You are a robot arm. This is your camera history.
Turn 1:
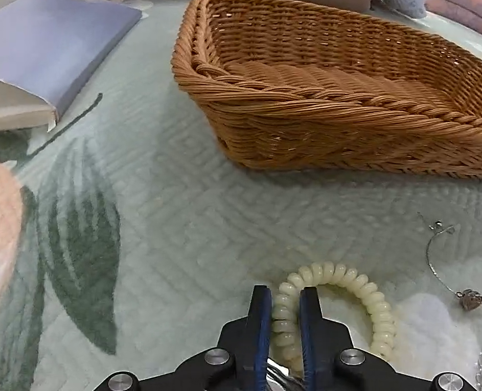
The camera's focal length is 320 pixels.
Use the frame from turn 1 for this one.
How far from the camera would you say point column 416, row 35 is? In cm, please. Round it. 26 centimetres.
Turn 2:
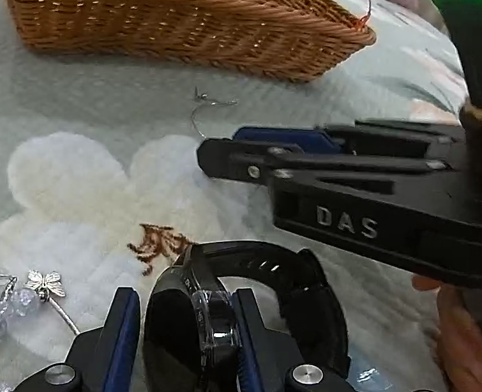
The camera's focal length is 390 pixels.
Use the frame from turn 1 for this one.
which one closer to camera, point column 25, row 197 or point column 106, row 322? Point column 106, row 322.
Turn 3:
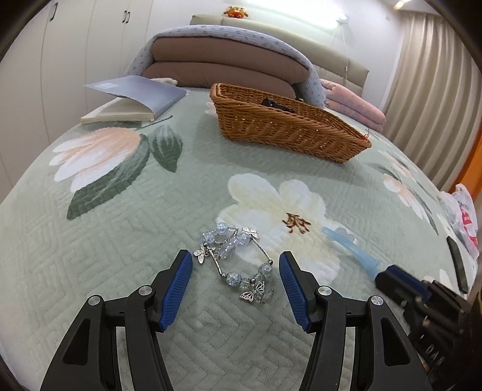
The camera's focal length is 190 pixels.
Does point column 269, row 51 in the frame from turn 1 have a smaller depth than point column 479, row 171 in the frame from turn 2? No.
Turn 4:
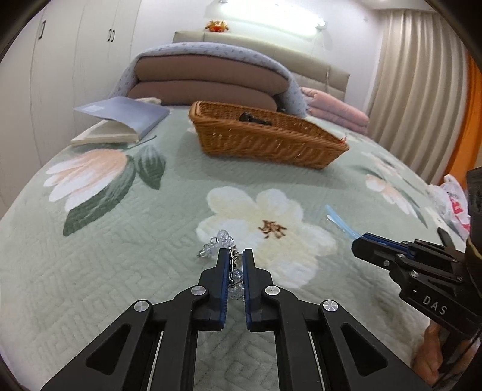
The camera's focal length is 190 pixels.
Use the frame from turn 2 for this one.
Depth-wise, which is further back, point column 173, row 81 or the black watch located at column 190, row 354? Point column 173, row 81.
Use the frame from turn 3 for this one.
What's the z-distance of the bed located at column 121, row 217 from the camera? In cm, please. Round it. 13 centimetres.
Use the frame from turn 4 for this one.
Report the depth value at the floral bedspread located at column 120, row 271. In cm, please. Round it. 11 centimetres.
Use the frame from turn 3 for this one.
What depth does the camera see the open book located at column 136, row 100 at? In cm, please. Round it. 25 centimetres.
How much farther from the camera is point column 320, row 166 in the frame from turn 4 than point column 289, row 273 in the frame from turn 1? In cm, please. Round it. 18 centimetres.
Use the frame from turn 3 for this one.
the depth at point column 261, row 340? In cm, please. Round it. 9 centimetres.
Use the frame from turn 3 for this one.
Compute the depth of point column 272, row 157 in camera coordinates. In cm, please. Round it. 25 centimetres.
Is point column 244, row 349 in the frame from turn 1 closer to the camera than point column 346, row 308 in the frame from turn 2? Yes.
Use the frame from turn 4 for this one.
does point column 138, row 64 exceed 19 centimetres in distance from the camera Yes.
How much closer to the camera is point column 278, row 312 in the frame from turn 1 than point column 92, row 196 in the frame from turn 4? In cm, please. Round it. 5 centimetres.
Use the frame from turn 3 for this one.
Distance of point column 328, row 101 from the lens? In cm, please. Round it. 111 centimetres.
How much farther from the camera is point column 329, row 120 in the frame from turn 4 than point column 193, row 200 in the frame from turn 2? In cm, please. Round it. 104 centimetres.
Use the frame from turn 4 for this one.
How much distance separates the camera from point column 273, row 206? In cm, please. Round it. 21 centimetres.
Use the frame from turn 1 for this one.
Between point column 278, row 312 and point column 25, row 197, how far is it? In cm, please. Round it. 15 centimetres.
